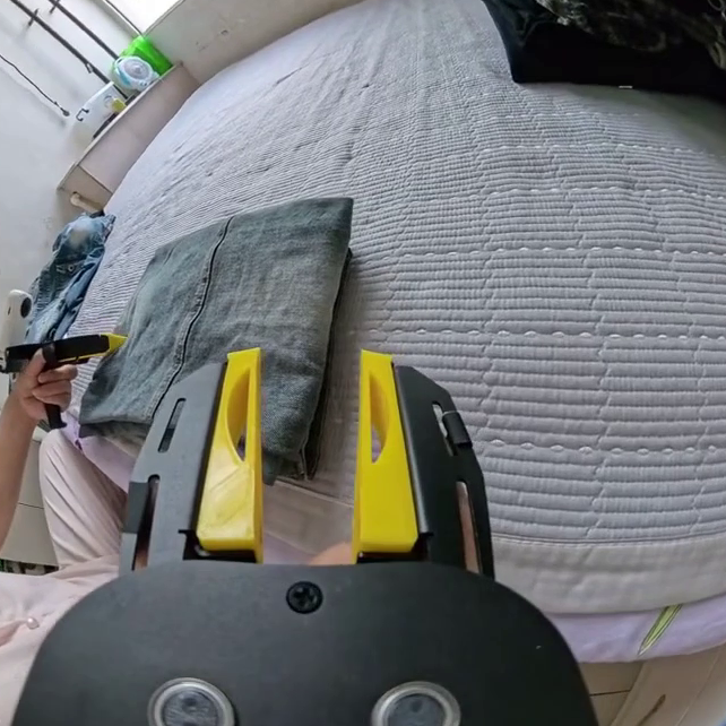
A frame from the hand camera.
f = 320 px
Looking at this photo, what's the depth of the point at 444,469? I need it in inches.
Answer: 3.1 inches or so.
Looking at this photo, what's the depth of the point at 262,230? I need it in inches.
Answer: 10.4 inches or so.
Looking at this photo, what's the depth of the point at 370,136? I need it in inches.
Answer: 14.8 inches or so.
